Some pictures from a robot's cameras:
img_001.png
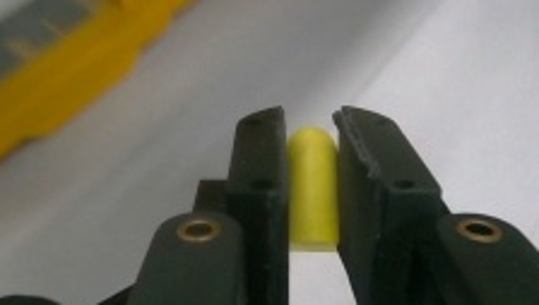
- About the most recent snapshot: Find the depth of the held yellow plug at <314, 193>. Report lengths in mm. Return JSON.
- {"estimate_mm": 112}
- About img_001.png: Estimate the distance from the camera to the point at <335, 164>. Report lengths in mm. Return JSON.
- {"estimate_mm": 117}
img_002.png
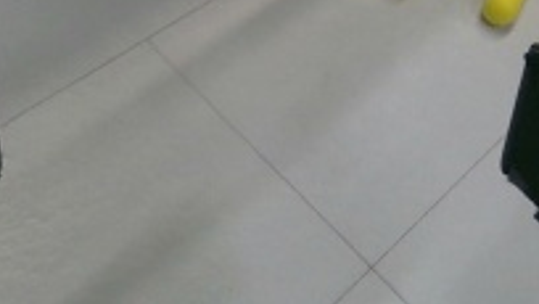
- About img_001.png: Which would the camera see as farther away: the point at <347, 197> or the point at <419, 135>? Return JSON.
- {"estimate": "point at <419, 135>"}
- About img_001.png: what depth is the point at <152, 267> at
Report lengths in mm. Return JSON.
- {"estimate_mm": 71}
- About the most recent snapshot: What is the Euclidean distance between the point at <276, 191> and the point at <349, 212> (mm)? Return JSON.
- {"estimate_mm": 20}
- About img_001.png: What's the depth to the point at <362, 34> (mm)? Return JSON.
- {"estimate_mm": 263}
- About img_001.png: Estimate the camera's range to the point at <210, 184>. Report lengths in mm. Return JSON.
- {"estimate_mm": 102}
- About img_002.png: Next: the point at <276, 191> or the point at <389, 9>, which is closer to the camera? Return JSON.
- {"estimate": "point at <276, 191>"}
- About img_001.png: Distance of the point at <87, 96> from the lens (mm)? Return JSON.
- {"estimate_mm": 221}
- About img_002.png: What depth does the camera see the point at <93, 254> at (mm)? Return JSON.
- {"estimate_mm": 136}
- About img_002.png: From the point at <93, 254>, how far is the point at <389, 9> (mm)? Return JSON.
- {"estimate_mm": 121}
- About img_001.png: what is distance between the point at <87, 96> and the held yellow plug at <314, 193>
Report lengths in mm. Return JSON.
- {"estimate_mm": 142}
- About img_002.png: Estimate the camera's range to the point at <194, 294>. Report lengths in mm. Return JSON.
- {"estimate_mm": 135}
